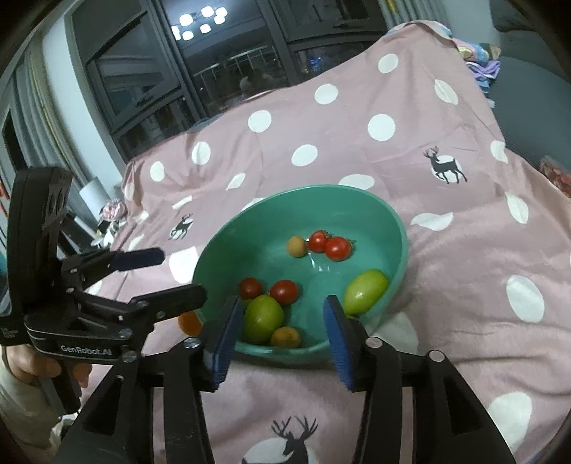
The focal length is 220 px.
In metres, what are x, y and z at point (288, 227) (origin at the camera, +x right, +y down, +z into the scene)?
(0.007, -0.023, 0.300)

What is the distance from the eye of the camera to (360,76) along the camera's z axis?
42.9 centimetres

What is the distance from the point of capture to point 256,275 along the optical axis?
0.934 ft

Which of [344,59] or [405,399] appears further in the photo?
[344,59]

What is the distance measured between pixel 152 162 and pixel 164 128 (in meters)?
0.732

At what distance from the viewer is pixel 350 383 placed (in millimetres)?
64

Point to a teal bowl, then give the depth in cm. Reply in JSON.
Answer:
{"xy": [321, 187], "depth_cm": 26.0}

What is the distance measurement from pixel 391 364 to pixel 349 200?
0.685 feet

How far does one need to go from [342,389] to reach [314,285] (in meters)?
0.130

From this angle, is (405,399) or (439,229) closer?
(405,399)

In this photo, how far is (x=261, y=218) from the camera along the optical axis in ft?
0.940

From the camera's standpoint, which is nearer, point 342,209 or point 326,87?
point 342,209

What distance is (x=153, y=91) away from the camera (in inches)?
35.91

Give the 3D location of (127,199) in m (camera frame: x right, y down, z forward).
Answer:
(-0.584, -0.168, 0.661)

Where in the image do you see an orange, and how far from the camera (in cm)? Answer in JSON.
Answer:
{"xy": [187, 323], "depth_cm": 22.7}

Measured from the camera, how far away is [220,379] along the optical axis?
68 millimetres

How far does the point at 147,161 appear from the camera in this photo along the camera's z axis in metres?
0.638

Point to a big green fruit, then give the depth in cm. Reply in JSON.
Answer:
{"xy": [263, 318], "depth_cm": 20.2}

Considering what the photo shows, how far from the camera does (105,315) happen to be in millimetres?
87

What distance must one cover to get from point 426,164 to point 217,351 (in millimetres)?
478
